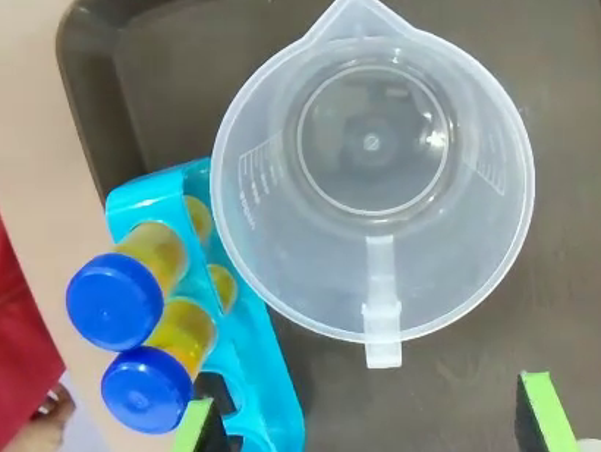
Prompt: camera to the blue rack near column 251, row 383 distance pls
Measure in millimetres.
Response: 249

Prompt: Now find how far pixel column 301, row 21 is from the blue rack near column 251, row 383. Measure in millimetres.
Response: 176

Prompt: What depth would a depth sensor at the camera report for pixel column 419, row 369 (millimetres)?
Response: 292

Prompt: Report the point-to-point distance between pixel column 131, row 286 and pixel column 192, row 79. Measure in millimetres.
Response: 128

